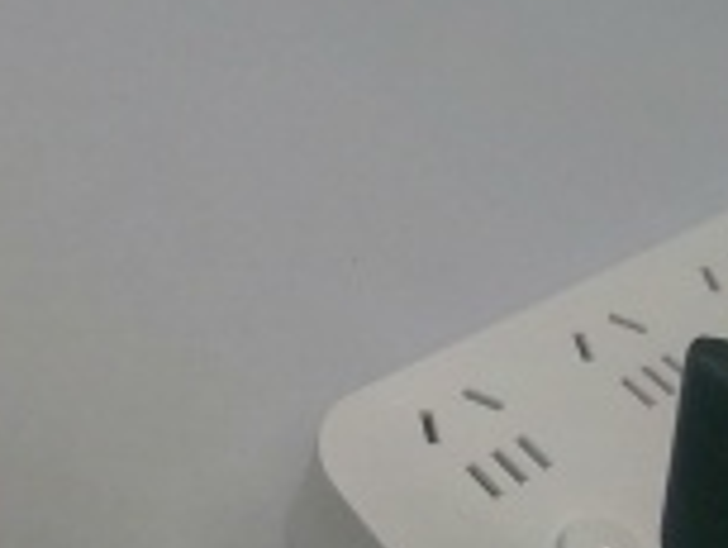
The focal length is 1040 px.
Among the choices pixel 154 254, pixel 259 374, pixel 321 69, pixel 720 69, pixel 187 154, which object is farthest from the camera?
pixel 720 69

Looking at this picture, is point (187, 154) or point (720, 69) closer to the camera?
point (187, 154)

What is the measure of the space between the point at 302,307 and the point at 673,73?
18.0 centimetres

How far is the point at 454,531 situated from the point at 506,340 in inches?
1.94

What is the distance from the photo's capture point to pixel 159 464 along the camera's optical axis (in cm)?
21.2

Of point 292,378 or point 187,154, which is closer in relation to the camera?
point 292,378

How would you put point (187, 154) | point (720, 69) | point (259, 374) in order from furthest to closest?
point (720, 69)
point (187, 154)
point (259, 374)

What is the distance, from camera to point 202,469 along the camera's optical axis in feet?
0.700

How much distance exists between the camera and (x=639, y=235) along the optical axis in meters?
0.302

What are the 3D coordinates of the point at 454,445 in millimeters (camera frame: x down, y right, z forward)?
(31, 16, 192)

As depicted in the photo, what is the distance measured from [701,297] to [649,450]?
49mm

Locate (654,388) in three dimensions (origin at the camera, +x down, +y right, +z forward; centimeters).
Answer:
(2.3, 5.6, 21.3)

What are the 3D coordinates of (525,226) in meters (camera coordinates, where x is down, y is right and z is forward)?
(-0.013, 0.043, 0.296)

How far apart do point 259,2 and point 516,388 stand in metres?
0.204

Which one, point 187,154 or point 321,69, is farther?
point 321,69

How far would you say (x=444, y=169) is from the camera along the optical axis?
12.15 inches

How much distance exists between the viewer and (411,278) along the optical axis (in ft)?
0.886

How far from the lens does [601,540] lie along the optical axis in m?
0.181

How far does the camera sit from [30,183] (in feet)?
0.883

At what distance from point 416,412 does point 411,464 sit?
0.013 meters

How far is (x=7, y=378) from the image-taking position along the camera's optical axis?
0.721 ft

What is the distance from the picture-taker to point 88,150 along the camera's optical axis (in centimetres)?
28.4

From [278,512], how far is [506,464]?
0.049m
